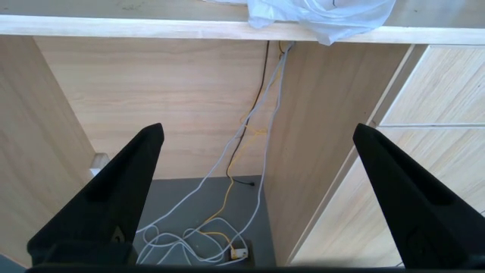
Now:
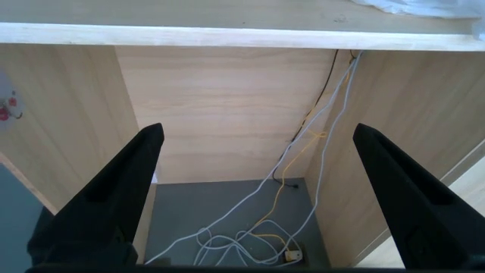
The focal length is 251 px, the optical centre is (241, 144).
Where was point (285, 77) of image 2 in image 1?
[219, 73]
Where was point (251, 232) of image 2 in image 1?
[199, 230]
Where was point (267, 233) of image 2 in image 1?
[214, 231]
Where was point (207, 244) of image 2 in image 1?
[152, 242]
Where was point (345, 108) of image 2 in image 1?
[282, 104]
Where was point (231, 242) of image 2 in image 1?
[177, 239]
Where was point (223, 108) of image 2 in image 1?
[162, 104]
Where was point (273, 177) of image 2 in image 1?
[227, 174]
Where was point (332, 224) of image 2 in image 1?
[276, 222]
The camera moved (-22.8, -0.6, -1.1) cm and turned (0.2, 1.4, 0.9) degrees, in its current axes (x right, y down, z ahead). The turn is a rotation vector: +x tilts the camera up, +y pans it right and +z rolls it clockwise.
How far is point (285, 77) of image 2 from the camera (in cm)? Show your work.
Match in image 1: (219, 73)
Lens distortion: small
Without the rotation = (219, 73) rotated by (-0.2, -1.4, -0.9) degrees = (212, 74)
Parallax in x = 212 − 285 = -73 px
Pixels from centre = 212 − 241 = -29 px
Depth = (focal length × move right − pixels from centre × move ahead) / parallax = (251 × (-22.8) − (-29) × (-1.1)) / (-73) = (-5722.8 − 31.9) / (-73) = -5754.7 / (-73) = 78.8 cm
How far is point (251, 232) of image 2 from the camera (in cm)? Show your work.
Match in image 1: (199, 230)
Lens distortion: small
Without the rotation = (199, 230) rotated by (-0.2, -1.4, -0.9) degrees = (194, 232)
Parallax in x = 194 − 251 = -57 px
Pixels from centre = 194 − 241 = -47 px
Depth = (focal length × move right − pixels from centre × move ahead) / parallax = (251 × (-22.8) − (-47) × (-1.1)) / (-57) = (-5722.8 − 51.7) / (-57) = -5774.5 / (-57) = 101.3 cm
